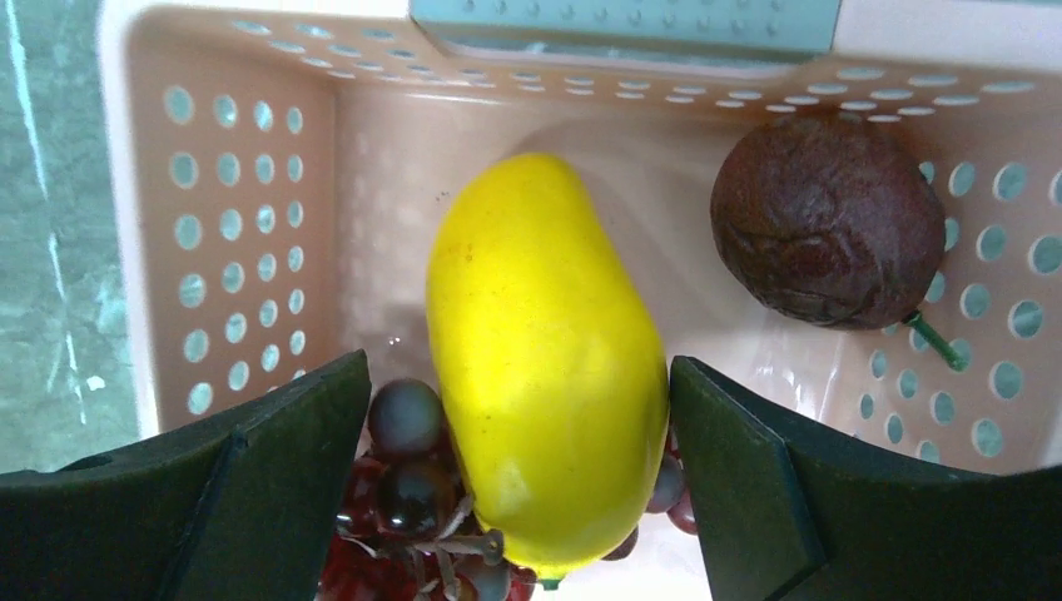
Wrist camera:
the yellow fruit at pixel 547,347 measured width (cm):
5.7
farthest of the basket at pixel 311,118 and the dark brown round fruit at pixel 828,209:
basket
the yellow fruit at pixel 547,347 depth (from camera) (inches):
5.0
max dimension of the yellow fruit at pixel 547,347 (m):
0.107
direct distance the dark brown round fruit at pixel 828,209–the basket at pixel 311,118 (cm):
15.6
